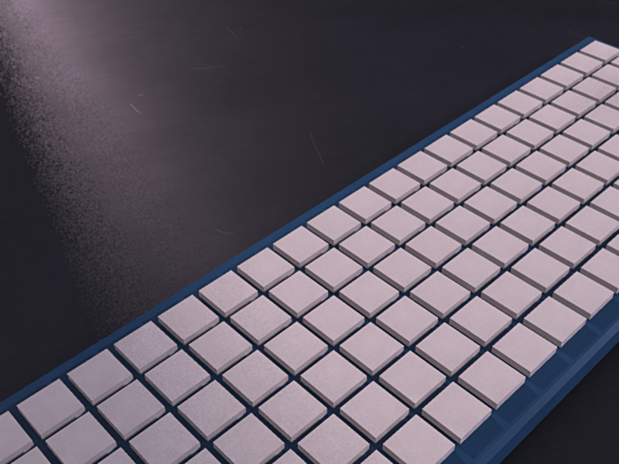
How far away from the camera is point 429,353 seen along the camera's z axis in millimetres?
273

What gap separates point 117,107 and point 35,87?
5.6 cm

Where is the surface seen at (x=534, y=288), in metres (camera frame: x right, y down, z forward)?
(0.085, 0.022, 0.296)

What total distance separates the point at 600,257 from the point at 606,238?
0.016 metres

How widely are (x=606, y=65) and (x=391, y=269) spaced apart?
0.202 metres

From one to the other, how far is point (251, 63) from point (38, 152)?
137 millimetres

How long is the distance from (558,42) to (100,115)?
0.905ft

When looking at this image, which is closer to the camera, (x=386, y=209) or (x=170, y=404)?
(x=170, y=404)

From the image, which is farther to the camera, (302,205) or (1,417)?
(302,205)

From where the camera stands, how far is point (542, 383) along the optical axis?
10.49 inches

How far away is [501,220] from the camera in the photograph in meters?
0.331

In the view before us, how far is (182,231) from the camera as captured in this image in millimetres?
351

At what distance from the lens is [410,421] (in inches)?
9.92

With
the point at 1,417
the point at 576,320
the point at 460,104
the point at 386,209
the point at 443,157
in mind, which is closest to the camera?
the point at 1,417

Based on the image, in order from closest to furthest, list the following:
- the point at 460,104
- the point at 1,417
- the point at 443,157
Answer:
the point at 1,417
the point at 443,157
the point at 460,104

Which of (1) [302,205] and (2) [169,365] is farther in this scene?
(1) [302,205]

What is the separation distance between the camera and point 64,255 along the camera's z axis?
0.340m

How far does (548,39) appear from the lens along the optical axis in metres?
0.480

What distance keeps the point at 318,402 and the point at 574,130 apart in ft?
0.658

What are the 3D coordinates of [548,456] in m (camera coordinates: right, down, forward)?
(0.080, 0.075, 0.261)

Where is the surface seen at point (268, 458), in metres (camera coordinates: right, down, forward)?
(-0.013, 0.071, 0.245)

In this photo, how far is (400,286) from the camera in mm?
299

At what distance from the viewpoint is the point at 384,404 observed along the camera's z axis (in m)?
0.258
